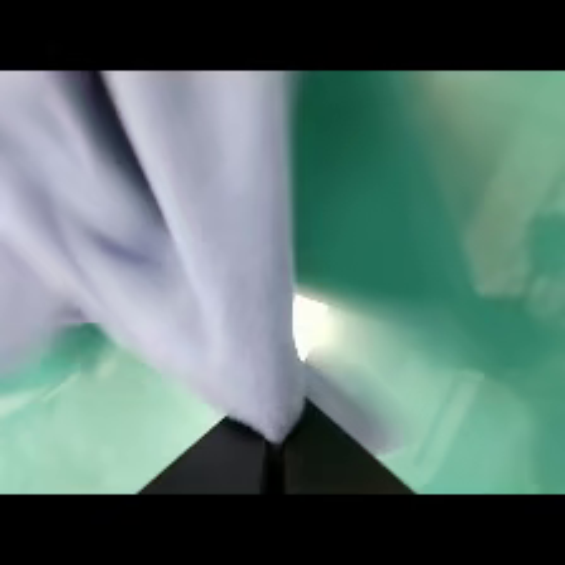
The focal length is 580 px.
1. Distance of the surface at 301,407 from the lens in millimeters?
~148 millimeters
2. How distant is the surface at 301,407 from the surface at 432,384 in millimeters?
~166 millimeters
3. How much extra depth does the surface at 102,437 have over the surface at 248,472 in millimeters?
~280 millimeters
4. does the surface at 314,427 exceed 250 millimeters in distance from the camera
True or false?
false
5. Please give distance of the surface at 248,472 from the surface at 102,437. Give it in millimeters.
~302 millimeters
